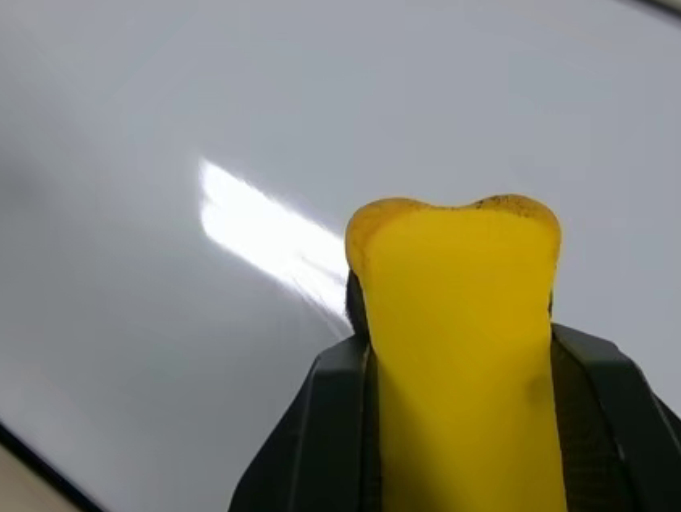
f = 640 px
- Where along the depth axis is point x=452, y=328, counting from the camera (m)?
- 0.09 m.
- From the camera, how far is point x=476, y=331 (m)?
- 0.09 m.
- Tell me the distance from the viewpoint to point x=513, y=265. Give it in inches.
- 4 in.
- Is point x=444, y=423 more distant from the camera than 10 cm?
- Nope.
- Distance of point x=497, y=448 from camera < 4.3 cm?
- Nope.
